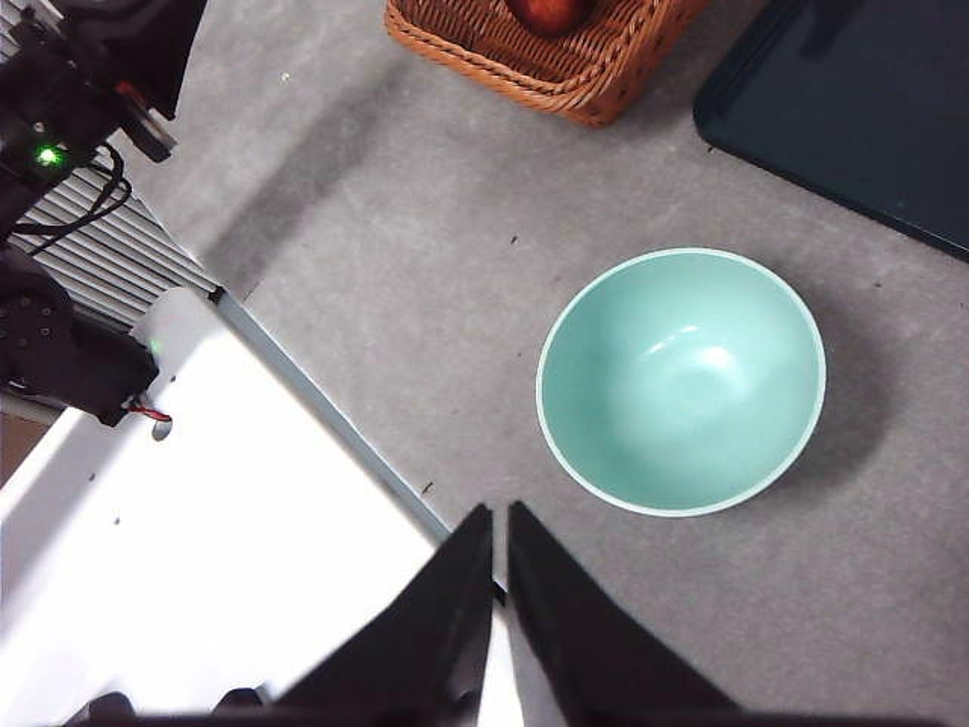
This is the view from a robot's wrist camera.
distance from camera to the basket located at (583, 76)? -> Estimated at 35.5 cm.
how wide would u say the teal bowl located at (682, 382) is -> Around 11.9 cm, I'd say.
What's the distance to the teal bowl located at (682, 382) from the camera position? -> Looks like 33.8 cm.
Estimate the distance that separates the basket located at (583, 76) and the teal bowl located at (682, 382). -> I get 16.6 cm.
